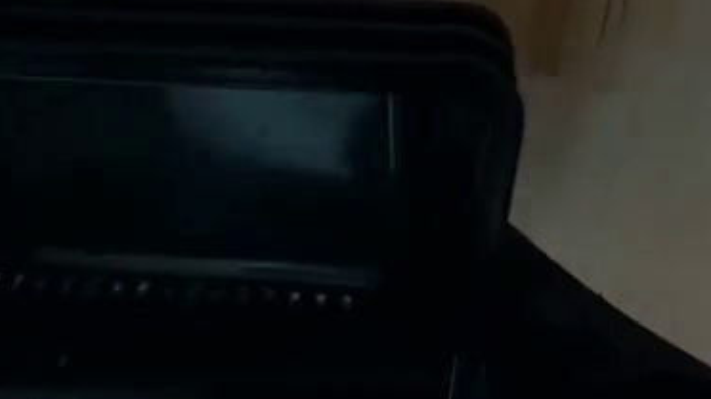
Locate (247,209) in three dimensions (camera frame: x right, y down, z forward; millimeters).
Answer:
(-26, 2, 156)

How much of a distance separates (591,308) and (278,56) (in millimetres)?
47

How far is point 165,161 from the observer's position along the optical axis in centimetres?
15.2

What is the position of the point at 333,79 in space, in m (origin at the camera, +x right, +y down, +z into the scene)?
(-0.002, -0.014, 0.070)

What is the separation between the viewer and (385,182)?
0.145m

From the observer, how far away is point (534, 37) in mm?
119

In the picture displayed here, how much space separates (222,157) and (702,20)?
106 mm

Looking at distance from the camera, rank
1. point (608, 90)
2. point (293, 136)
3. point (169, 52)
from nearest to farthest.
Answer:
point (169, 52)
point (608, 90)
point (293, 136)

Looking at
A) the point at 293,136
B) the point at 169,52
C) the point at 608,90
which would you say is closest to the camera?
the point at 169,52

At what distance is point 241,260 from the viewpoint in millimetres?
165

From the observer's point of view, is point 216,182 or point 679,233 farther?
point 216,182

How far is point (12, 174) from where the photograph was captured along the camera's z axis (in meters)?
0.158

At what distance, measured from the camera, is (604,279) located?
0.152 m

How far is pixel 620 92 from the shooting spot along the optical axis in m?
0.118

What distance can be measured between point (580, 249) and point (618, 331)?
0.086m

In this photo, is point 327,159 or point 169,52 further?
point 327,159

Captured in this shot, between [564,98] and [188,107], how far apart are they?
3.28 inches

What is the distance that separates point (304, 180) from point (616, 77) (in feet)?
0.242

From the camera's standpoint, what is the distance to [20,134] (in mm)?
152

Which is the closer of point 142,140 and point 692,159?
point 692,159

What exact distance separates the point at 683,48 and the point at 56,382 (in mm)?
148

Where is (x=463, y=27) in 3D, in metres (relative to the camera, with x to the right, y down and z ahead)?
(0.013, -0.020, 0.070)

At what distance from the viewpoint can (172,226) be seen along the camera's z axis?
0.531ft
